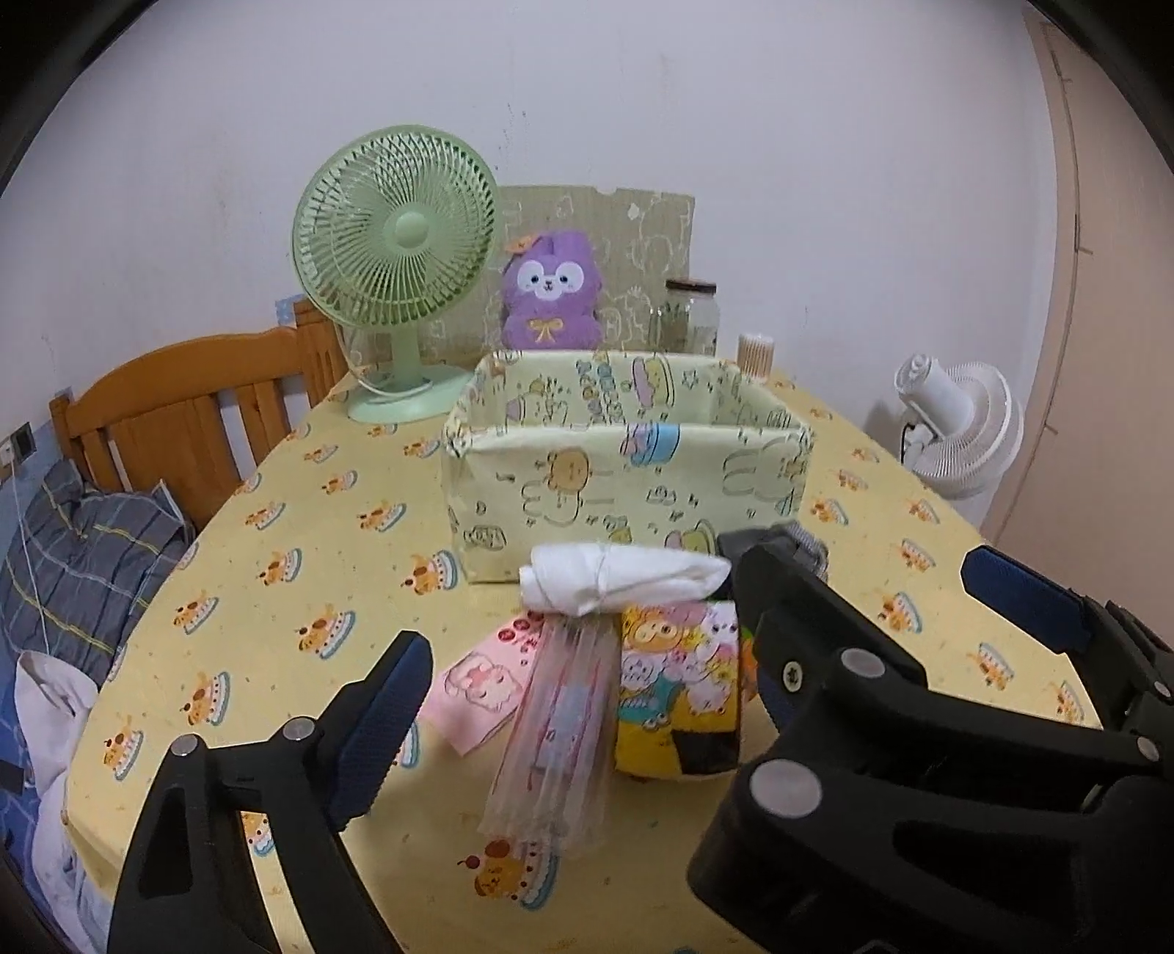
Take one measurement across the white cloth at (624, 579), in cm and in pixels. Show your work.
Real size ≈ 2.6 cm
Opposite edges: (624, 545), (624, 607)
Apparent size = 607 − 545 = 62 px
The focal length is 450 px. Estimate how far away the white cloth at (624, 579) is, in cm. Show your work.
Distance from the camera = focal length × real size / apparent size = 450 × 2.6 / 62 = 18.9 cm
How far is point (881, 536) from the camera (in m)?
0.31
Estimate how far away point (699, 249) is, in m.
0.62
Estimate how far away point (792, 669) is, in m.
0.07
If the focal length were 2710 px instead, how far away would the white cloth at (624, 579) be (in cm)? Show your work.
Distance from the camera = focal length × real size / apparent size = 2710 × 2.6 / 62 = 113.6 cm
